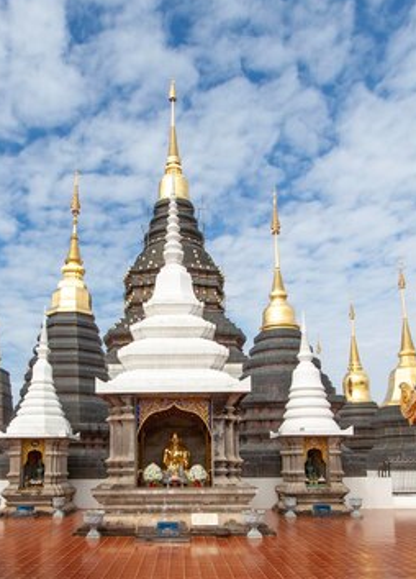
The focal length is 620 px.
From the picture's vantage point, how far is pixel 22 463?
19538mm

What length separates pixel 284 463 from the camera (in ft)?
66.2

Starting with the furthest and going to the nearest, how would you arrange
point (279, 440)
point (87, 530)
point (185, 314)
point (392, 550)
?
1. point (279, 440)
2. point (185, 314)
3. point (87, 530)
4. point (392, 550)

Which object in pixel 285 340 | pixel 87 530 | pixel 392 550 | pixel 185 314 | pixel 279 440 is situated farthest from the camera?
pixel 285 340

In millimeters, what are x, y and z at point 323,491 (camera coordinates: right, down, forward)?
(3605, 6331, 19113)

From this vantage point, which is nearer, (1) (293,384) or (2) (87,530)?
(2) (87,530)

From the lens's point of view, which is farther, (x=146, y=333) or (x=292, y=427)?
(x=292, y=427)

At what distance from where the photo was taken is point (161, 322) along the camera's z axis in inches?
656

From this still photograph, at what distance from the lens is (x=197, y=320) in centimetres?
1685

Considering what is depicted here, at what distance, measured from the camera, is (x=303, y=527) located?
16062mm

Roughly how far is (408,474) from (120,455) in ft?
46.3

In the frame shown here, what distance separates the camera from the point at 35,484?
19561 millimetres

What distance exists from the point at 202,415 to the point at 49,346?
1252 cm

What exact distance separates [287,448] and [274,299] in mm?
9760

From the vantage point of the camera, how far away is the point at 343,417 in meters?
34.1

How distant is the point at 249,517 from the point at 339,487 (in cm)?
641

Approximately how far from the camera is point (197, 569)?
10068 millimetres

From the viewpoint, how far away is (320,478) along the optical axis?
1993 cm

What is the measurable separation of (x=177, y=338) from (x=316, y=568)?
7547mm

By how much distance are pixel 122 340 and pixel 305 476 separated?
8306 mm

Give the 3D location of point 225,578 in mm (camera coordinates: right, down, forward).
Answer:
(271, 4526, 9386)

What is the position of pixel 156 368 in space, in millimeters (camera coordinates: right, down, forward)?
(-1324, 2032, 15641)

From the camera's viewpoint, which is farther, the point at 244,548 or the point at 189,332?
the point at 189,332
